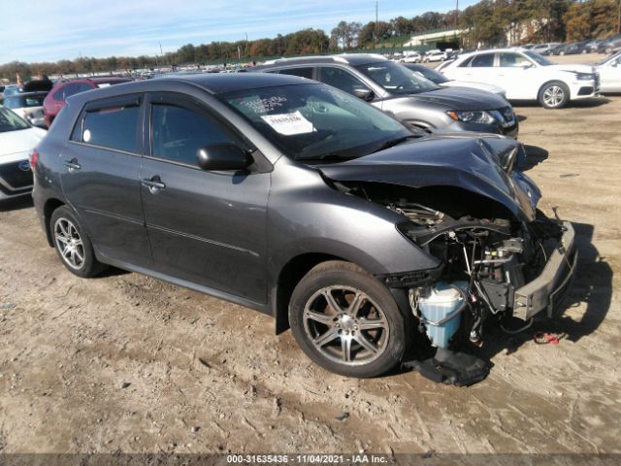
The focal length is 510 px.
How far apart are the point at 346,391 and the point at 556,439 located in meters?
1.15

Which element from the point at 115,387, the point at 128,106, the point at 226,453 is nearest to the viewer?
the point at 226,453

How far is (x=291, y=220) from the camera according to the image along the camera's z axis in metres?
3.13

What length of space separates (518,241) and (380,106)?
5488 mm

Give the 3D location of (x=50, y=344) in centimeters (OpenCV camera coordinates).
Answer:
(-198, 85, 392)

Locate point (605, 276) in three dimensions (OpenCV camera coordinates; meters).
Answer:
(2.51, 0.37, 4.36)

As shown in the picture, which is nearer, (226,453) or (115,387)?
(226,453)

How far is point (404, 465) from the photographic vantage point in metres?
2.56

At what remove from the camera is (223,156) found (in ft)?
10.5

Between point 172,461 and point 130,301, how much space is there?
83.6 inches

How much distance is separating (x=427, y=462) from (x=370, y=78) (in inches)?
272

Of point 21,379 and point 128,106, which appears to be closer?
point 21,379

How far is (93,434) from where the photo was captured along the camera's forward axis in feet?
9.54

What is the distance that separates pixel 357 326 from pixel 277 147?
1.25 m

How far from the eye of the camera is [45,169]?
4.91 metres

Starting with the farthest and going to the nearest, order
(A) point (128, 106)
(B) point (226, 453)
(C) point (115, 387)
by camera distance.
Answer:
(A) point (128, 106), (C) point (115, 387), (B) point (226, 453)

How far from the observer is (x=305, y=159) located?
3.31 meters

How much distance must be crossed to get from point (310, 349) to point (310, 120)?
5.41 feet

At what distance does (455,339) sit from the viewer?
3.09 meters

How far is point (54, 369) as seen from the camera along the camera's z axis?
3576mm

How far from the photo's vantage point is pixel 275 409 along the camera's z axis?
9.94 feet

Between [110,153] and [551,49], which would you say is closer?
[110,153]

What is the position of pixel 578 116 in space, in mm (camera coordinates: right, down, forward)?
(6769, -2926, 12977)
